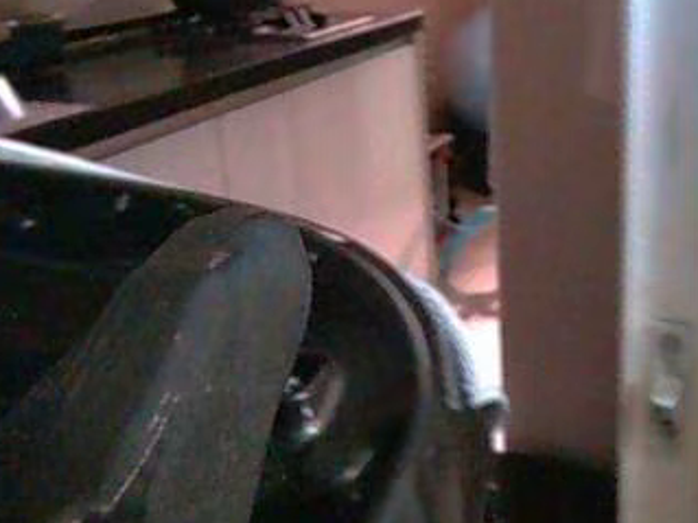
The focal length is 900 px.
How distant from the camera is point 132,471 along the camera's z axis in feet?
0.213

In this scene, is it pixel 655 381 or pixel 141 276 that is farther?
pixel 655 381

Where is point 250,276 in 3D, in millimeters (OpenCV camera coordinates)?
(-9, 1, 88)

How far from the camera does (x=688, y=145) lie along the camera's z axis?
1.089 ft

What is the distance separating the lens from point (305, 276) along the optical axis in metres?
0.108

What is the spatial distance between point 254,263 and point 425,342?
209 mm

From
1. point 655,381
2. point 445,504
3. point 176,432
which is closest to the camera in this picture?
point 176,432

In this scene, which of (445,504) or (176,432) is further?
(445,504)

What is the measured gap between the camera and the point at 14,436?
0.069 meters

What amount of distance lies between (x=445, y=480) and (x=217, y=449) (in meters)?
0.206

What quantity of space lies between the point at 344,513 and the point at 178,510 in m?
0.181

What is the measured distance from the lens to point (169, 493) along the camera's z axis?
0.227ft

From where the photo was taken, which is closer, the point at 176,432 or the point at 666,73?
the point at 176,432

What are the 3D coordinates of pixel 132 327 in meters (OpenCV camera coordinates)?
(-0.018, 0.005, 0.076)

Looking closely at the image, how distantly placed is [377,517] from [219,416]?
17.1 centimetres

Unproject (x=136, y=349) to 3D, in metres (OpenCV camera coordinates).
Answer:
(-0.016, 0.007, 0.073)

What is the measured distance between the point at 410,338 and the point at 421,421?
33mm

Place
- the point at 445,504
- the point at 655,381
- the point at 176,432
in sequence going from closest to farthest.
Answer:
the point at 176,432
the point at 445,504
the point at 655,381

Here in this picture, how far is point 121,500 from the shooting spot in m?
0.064

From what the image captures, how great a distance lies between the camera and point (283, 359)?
10.0cm

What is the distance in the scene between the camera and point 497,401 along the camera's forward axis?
321 mm

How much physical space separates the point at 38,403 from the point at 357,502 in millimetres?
184

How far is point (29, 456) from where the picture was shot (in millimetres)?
67
